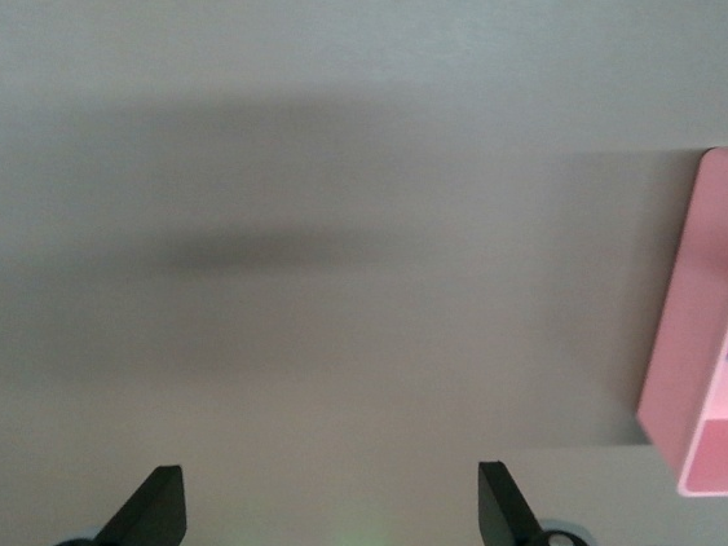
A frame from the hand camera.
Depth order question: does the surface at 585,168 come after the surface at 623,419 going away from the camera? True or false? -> false
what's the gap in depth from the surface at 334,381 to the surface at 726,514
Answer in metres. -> 0.084 meters
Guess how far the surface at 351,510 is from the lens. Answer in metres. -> 0.602 meters
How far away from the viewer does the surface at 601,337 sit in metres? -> 0.517 meters
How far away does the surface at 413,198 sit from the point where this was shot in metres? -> 0.460 meters
